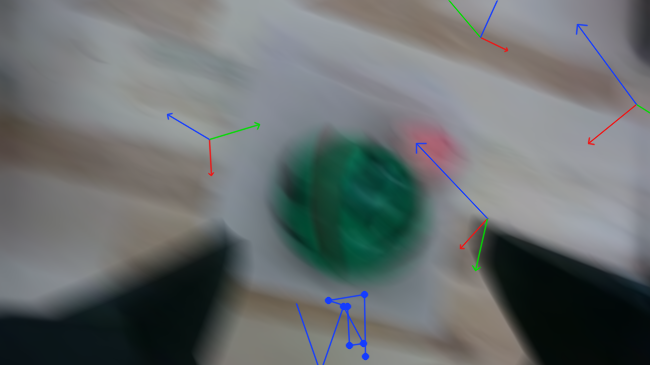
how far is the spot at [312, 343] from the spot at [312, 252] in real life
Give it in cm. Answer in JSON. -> {"answer_cm": 8}
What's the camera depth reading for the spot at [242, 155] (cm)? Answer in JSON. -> {"answer_cm": 17}
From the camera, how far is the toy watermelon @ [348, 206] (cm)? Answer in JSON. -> {"answer_cm": 12}
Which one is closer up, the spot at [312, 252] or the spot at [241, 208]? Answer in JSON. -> {"answer": "spot at [312, 252]"}
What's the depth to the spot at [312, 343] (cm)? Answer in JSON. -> {"answer_cm": 18}
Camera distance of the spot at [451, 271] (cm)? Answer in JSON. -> {"answer_cm": 19}
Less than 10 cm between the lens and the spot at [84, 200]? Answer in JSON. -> {"answer": false}
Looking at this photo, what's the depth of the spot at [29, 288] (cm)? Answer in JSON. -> {"answer_cm": 16}
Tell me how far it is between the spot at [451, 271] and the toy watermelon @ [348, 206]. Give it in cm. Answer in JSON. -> {"answer_cm": 11}
